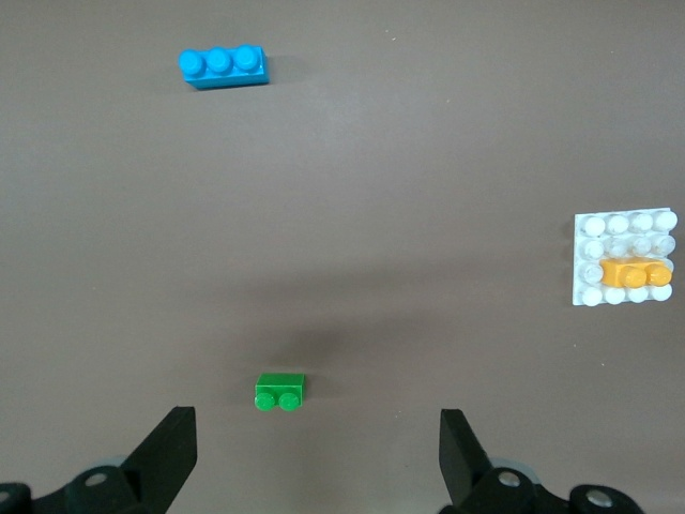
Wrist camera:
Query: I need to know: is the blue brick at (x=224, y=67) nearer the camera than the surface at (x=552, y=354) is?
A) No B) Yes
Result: B
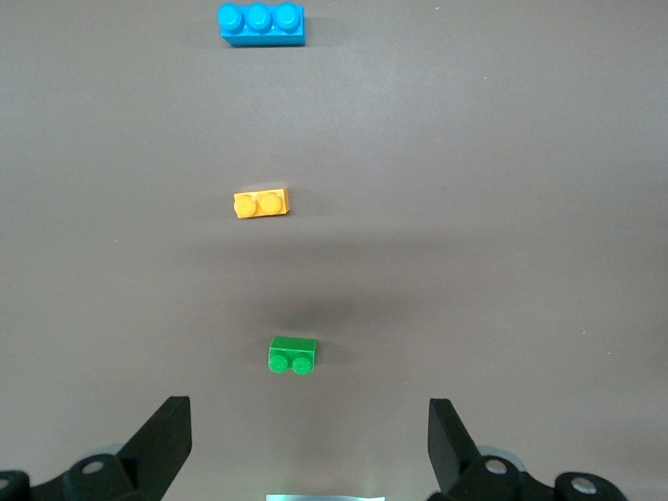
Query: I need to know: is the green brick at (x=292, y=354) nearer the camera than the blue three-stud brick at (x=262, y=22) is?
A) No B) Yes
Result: A
